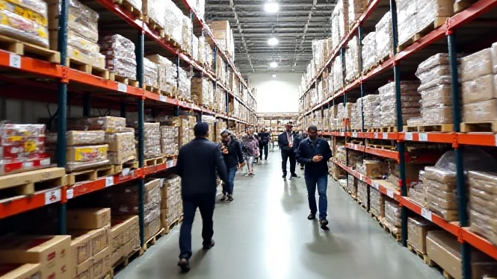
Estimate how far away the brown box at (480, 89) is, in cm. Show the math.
Opposite edges: (461, 91), (493, 86)
True span ≈ 29.9 cm
Apparent span = √((493 − 461)² + (91 − 86)²) = 32 px
Focal length ≈ 300 px
Distance = focal length × true span ÷ apparent span = 300 × 29.9 ÷ 32 = 280.3 cm
